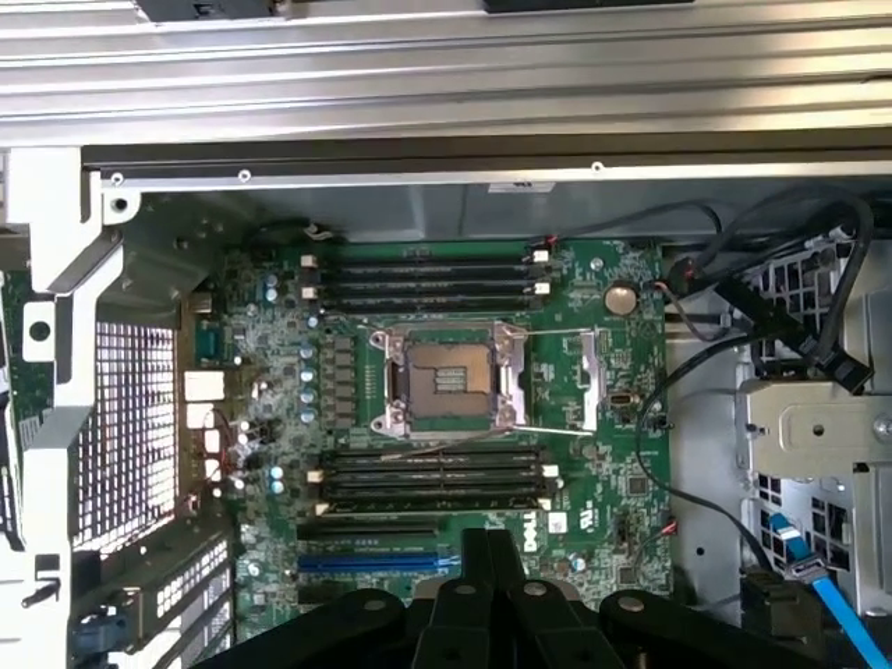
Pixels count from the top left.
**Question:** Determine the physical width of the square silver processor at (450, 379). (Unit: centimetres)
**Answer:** Around 9 centimetres.

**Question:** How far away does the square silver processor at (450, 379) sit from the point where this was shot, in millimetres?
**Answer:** Around 359 millimetres.

